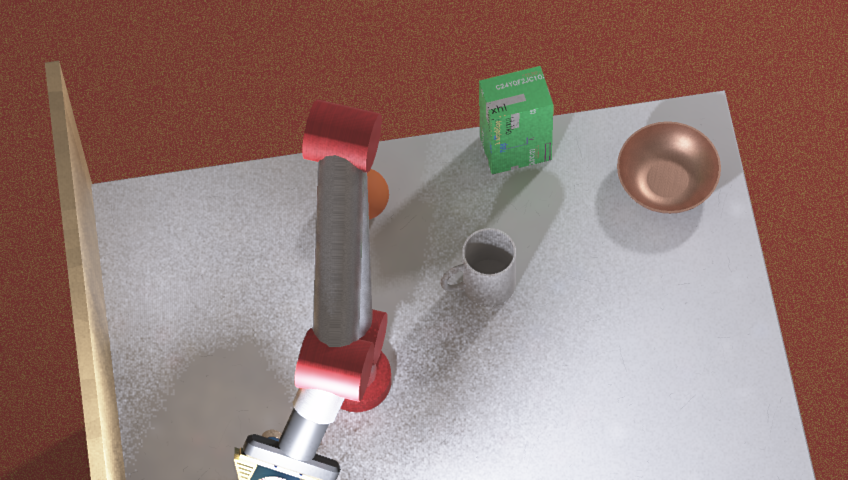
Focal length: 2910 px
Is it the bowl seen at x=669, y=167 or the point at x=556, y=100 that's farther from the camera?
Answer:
point at x=556, y=100
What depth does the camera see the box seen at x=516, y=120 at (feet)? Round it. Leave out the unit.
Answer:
14
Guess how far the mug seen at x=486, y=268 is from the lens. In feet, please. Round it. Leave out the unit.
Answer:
14
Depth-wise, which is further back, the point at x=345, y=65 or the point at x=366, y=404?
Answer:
point at x=345, y=65
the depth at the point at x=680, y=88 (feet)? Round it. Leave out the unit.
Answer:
17
